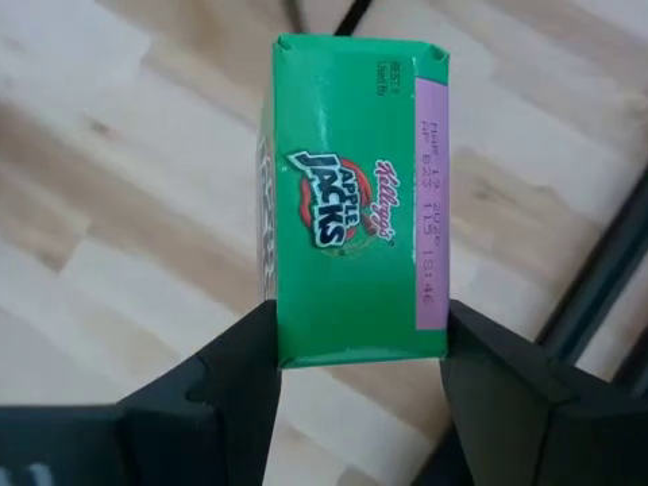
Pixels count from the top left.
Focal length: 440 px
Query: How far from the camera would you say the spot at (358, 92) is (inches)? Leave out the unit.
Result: 3.5
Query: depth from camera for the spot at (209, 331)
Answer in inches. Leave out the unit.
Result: 11.6
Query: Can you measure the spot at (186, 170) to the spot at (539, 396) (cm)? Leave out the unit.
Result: 27.4
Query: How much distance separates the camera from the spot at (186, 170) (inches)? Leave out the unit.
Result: 11.6
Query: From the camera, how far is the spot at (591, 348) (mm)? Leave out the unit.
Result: 269
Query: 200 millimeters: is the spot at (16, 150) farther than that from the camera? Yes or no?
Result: Yes.
